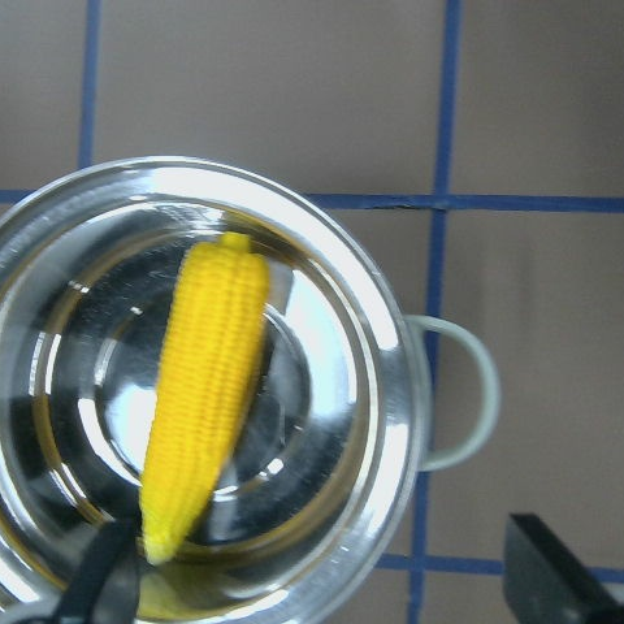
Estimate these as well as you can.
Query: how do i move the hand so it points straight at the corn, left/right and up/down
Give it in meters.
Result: Approximately 0.047 m to the left and 0.003 m up.
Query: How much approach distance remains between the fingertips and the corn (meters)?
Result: The corn: 0.148 m.
